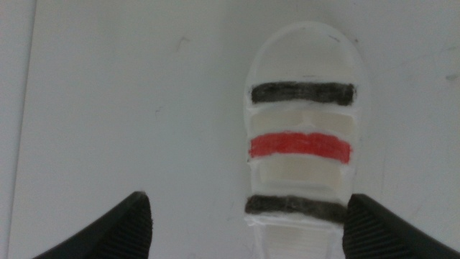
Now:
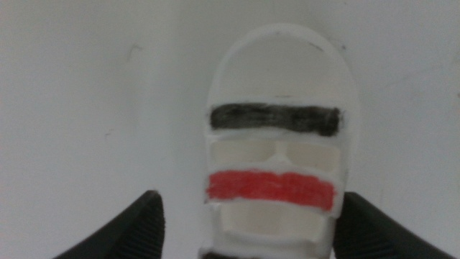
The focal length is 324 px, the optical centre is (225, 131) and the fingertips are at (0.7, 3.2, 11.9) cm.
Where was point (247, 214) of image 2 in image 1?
[282, 166]
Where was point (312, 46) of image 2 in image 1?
[331, 38]
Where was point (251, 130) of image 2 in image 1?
[284, 102]
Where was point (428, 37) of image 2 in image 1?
[421, 31]
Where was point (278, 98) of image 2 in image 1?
[305, 78]
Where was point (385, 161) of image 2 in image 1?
[388, 131]
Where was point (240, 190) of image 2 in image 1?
[276, 147]
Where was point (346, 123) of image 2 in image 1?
[358, 95]
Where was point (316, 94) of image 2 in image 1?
[335, 74]
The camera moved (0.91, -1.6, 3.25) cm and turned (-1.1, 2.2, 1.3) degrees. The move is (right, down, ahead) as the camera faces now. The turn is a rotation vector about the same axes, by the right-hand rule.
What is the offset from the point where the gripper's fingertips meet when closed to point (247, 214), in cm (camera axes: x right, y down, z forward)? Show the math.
In image 1: (282, 166)
Lens distortion: small
Without the rotation = (282, 166) rotated by (1.1, -2.2, -1.3) degrees = (270, 158)
Shift in y = 158 - 214 = -56 px
Pixels from centre = 158 - 131 = 27 px
Depth = (focal length * move down - pixels from centre * move ahead) / shift = (324 * (-1.6) - 27 * 3.25) / (-56) = (-518.4 - 87.75) / (-56) = -606.15 / (-56) = 10.8 cm
Right of the camera = (x - centre x) * depth / focal length = (247 - 225) * 10.8 / 324 = 0.7 cm
Down from the camera = (y - centre y) * depth / focal length = (214 - 131) * 10.8 / 324 = 2.8 cm
From the fingertips = (right, down, depth) - fingertips = (0.7, 2.8, 10.8) - (0.7, 3.2, 11.9) = (0.0, -0.4, -1.1) cm
Would the fingertips close on that exact spot? yes
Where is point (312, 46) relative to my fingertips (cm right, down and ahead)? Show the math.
In image 1: (331, 38)
Lens distortion: small, but the parallax is too slight for a reliable depth
Depth: about 11.1 cm
Right of the camera = (x - centre x) * depth / focal length = (312 - 225) * 11.1 / 324 = 3.0 cm
Down from the camera = (y - centre y) * depth / focal length = (46 - 131) * 11.1 / 324 = -2.9 cm
From the fingertips = (right, down, depth) - fingertips = (3.0, -2.9, 11.1) - (0.7, 3.2, 11.9) = (2.3, -6.1, -0.8) cm
Would the fingertips close on that exact spot? no
